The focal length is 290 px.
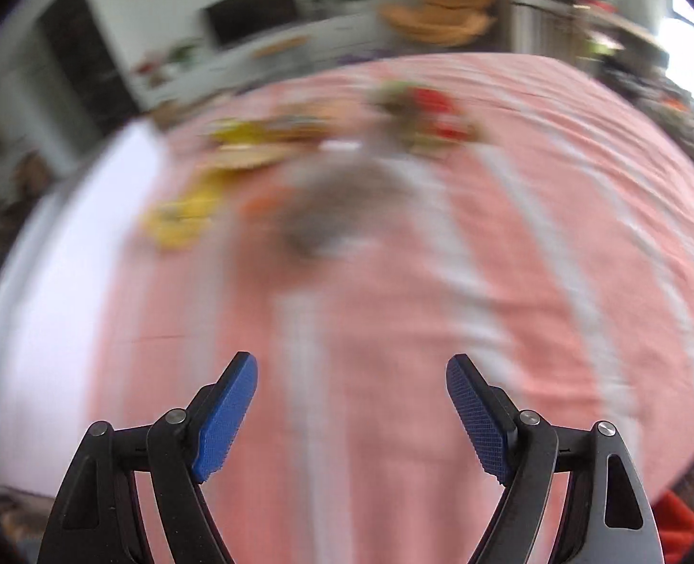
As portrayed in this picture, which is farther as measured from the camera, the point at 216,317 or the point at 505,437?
the point at 216,317

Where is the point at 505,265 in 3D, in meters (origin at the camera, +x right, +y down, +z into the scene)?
(0.106, -0.011, 0.177)

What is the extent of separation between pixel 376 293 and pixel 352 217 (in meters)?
0.073

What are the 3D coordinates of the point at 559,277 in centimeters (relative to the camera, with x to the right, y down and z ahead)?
(14.4, -0.2, 16.3)

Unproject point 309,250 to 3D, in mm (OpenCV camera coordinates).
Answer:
(-28, -23, 219)

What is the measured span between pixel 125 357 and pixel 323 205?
22.4 centimetres

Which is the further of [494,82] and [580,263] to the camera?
[494,82]

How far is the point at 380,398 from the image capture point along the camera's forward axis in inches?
5.97

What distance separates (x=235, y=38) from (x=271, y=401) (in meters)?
3.026

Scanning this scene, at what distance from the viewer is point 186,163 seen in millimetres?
368

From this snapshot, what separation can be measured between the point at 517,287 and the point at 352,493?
156 mm

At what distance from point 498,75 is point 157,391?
0.605 metres

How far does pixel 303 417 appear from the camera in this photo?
0.154 meters

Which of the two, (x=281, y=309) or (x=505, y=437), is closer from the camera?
(x=505, y=437)

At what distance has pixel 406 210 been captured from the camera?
222 millimetres

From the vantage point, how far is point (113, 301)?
24.4 centimetres

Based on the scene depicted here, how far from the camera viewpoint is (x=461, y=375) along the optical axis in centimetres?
9.5

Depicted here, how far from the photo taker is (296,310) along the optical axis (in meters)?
0.193

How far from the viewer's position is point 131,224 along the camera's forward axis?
30.5cm

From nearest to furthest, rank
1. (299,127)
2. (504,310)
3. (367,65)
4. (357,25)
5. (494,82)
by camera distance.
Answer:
(504,310), (299,127), (494,82), (367,65), (357,25)

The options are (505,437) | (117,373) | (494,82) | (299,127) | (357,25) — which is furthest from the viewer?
(357,25)

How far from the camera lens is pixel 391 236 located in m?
0.210

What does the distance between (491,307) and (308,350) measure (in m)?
0.115
